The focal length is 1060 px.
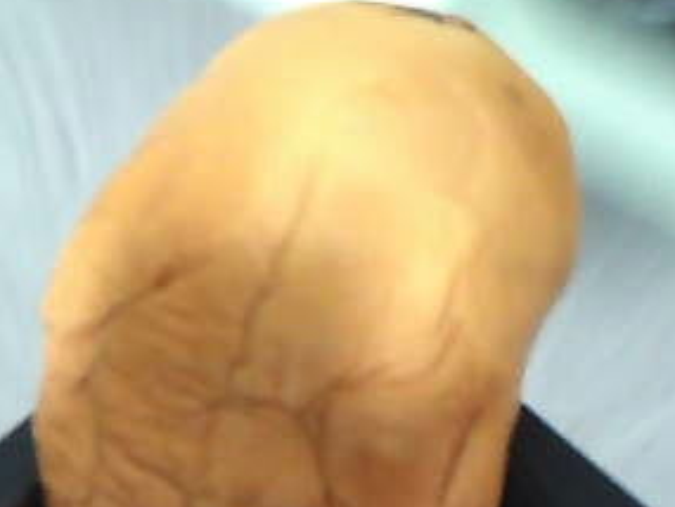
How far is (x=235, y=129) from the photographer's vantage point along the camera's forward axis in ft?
0.295

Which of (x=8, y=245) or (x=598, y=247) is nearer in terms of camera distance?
(x=598, y=247)

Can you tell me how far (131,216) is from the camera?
0.092m

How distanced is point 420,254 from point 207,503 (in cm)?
2.8

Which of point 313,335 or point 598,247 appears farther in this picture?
point 598,247

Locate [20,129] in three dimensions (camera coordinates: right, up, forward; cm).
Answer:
(-7.7, 3.0, 25.5)

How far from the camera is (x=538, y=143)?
0.096m

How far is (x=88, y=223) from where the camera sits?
0.316ft

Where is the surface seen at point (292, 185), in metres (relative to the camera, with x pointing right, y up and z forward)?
(-0.004, 0.005, 0.086)

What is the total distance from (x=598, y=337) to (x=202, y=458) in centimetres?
15.9

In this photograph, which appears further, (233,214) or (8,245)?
(8,245)

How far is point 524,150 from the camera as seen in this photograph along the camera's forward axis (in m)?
0.094

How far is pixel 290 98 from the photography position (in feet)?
0.295

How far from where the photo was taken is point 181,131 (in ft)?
0.306

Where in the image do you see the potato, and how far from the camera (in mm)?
[306,377], 88 mm

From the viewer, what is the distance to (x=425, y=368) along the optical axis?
87 mm
